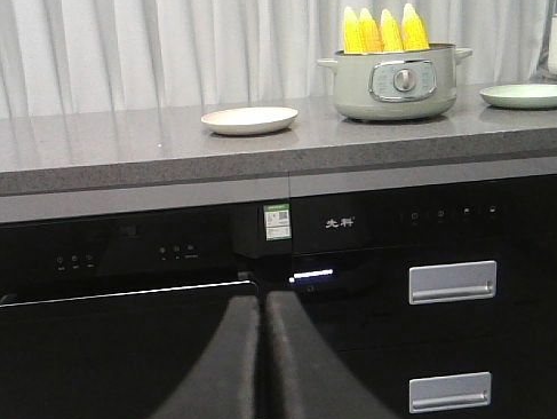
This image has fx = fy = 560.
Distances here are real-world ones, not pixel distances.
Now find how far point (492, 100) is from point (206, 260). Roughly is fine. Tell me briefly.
approx 0.7 metres
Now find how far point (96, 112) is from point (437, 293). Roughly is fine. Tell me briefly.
approx 1.0 metres
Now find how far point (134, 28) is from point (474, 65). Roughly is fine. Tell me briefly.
approx 0.9 metres
